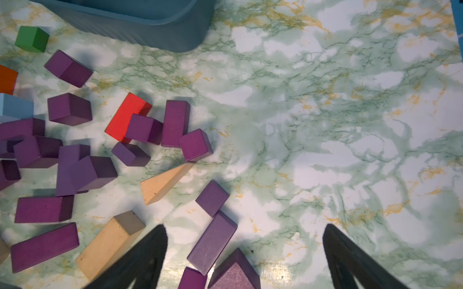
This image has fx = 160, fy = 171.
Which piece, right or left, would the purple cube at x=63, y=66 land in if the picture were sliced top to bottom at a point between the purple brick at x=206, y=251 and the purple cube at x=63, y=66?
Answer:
Left.
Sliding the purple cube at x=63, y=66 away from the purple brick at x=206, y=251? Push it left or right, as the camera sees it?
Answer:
Left.
